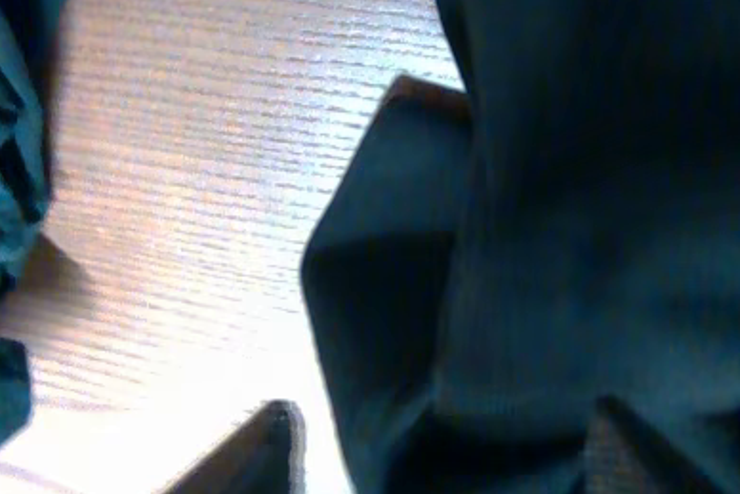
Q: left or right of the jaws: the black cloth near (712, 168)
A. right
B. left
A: A
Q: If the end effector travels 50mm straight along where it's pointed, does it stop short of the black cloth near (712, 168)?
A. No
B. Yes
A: B
